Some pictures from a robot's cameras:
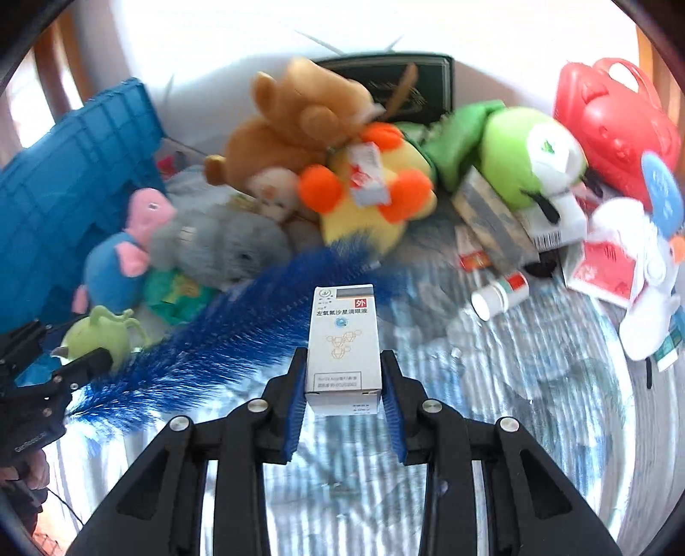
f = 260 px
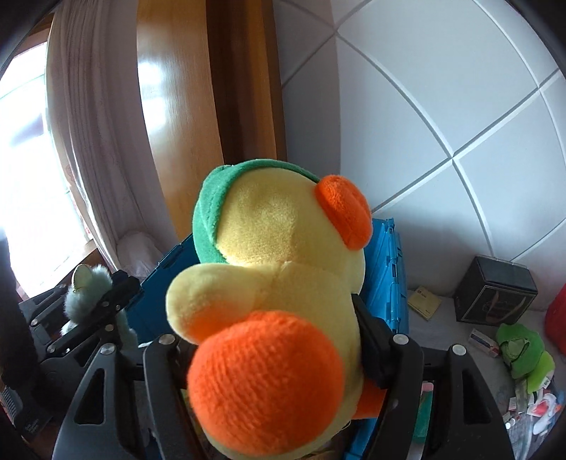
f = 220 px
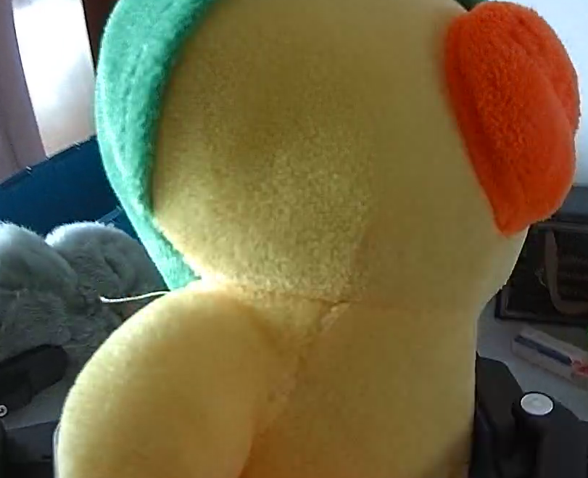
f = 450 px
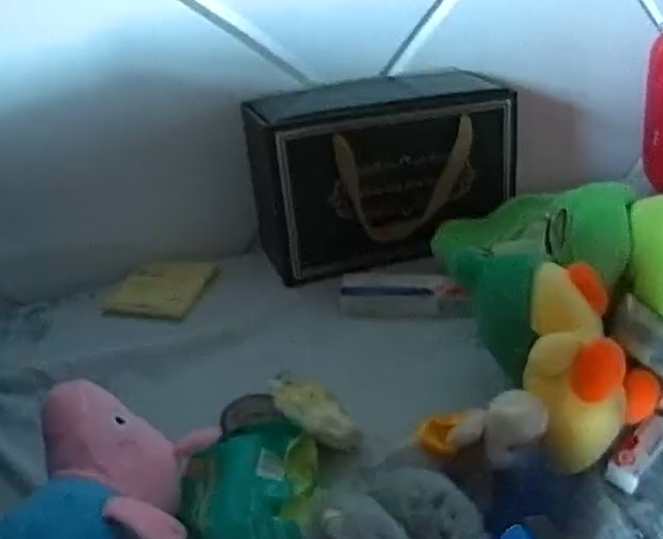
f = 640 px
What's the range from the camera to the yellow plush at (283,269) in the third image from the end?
approximately 3.3 in

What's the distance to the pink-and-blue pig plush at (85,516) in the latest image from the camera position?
approximately 12.2 in

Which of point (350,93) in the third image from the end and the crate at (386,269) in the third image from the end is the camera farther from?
point (350,93) in the third image from the end

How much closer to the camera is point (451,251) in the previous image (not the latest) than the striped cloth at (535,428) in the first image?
2.8 in

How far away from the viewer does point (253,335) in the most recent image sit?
approximately 23.8 in

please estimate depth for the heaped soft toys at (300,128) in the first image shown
approximately 7.8 in

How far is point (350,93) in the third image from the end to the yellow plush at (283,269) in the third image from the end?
approximately 20.3 in

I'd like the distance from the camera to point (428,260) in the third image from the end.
approximately 22.2 in

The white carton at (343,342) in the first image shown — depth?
approximately 4.4 in

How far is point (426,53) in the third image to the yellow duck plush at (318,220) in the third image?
approximately 1.3 in

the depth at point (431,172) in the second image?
approximately 17.1 in

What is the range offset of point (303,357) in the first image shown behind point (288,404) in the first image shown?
approximately 1.1 in

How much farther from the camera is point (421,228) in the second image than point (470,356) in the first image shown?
13.3 in

